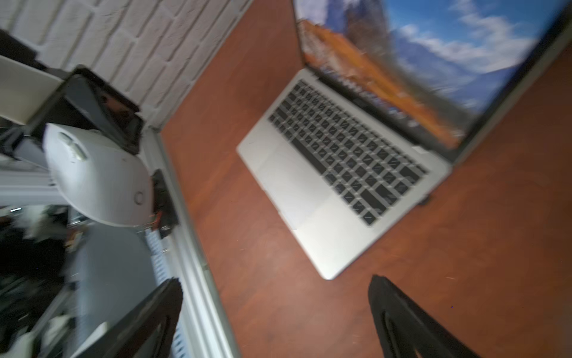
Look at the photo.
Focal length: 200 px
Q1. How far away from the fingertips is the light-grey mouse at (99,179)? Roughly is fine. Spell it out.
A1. seventeen centimetres

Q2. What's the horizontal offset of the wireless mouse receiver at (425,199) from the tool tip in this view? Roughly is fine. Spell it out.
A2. nineteen centimetres to the right

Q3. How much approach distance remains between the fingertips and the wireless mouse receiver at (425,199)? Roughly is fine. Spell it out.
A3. sixteen centimetres

